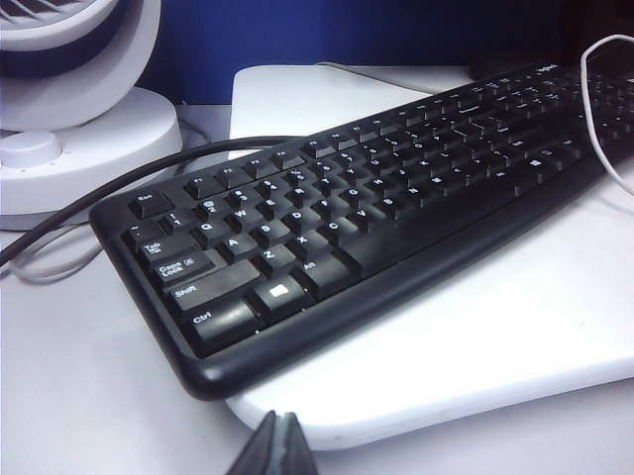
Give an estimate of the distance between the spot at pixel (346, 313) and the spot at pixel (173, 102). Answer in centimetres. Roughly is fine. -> Somewhere around 47 cm.
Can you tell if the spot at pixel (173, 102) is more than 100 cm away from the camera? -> No.
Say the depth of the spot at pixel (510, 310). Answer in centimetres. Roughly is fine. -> 21 cm from the camera.
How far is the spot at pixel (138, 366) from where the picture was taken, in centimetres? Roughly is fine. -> 25 cm from the camera.
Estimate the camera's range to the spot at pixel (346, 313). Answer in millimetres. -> 188 mm from the camera.
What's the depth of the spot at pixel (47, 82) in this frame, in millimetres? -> The camera is 358 mm from the spot at pixel (47, 82).
